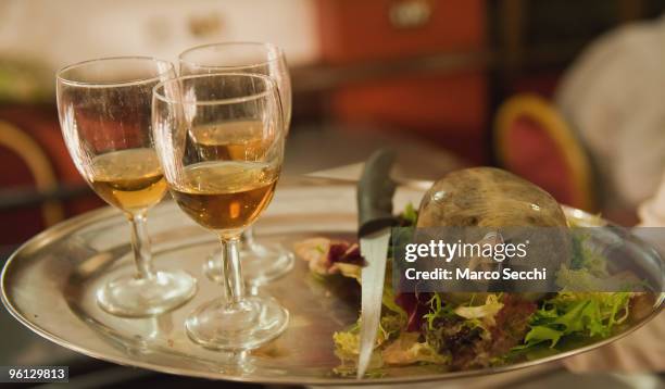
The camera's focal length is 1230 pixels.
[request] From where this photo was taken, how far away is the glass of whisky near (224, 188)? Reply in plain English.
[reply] The camera depth at the glass of whisky near (224, 188) is 0.611 m.
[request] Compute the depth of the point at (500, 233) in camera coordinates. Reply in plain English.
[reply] Relative to the camera, the point at (500, 233) sits at a depth of 0.610 m.
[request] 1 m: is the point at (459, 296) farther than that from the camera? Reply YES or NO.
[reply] NO
